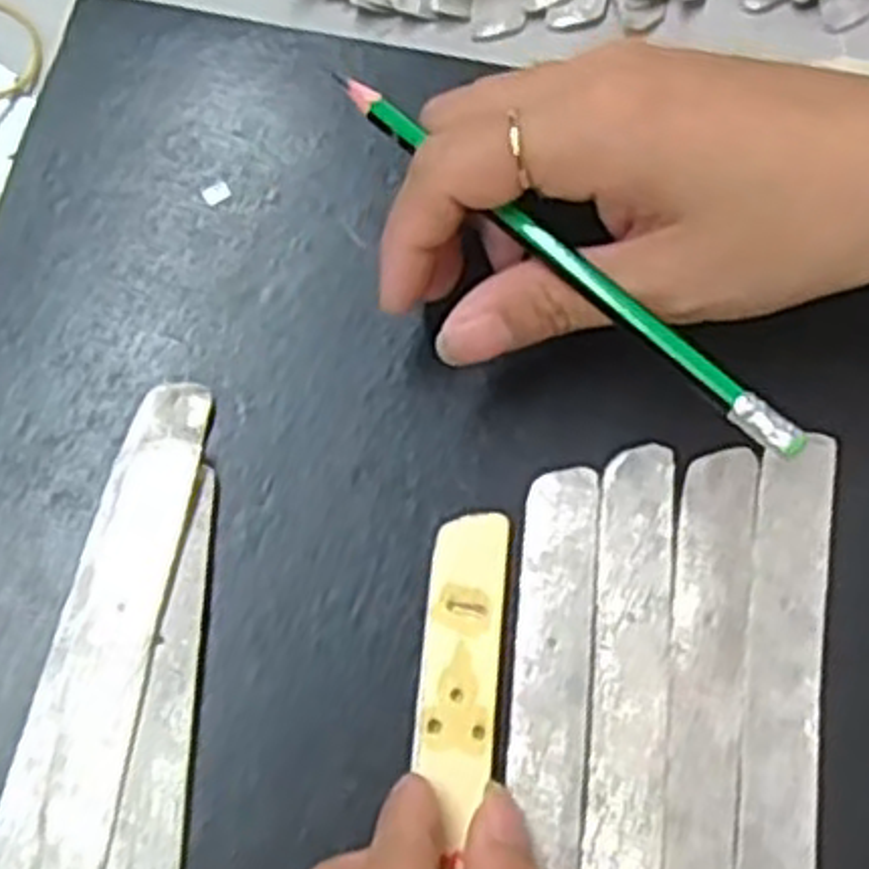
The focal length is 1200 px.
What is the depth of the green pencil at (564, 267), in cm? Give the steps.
Edge pixels: (344, 89), (799, 451)
Real span across the view ~ 13.7 cm
Apparent span = sqrt((799 - 344)**2 + (451 - 89)**2) = 581 px
Depth = focal length * real span / apparent span = 1200 * 13.7 / 581 = 28.3 cm
